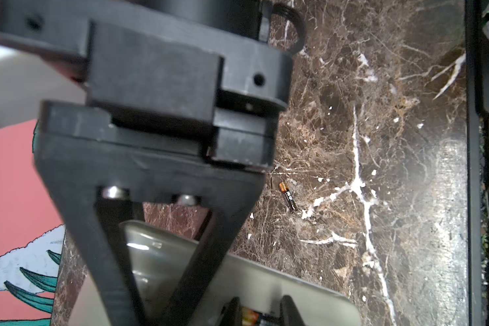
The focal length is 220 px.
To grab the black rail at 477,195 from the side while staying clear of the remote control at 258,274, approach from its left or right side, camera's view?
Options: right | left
right
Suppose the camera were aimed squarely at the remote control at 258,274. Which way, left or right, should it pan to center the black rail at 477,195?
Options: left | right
right
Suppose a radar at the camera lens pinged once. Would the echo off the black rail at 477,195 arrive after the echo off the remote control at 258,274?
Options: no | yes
yes
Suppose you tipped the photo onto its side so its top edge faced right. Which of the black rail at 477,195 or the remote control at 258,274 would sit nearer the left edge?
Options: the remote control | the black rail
the remote control
